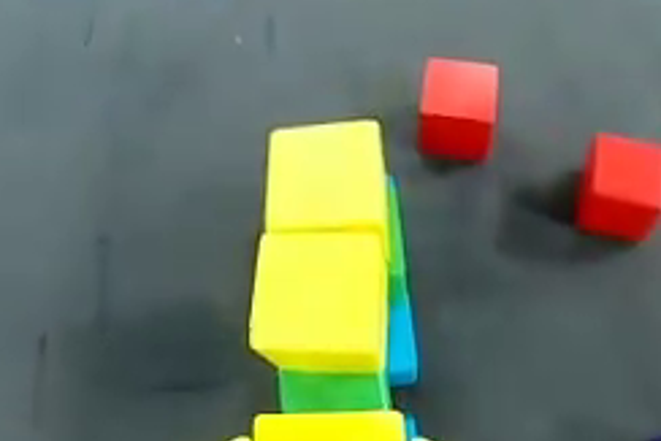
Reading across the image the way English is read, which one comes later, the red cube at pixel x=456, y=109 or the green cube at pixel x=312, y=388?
the red cube
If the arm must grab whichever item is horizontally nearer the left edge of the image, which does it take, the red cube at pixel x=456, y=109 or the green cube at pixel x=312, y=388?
the green cube
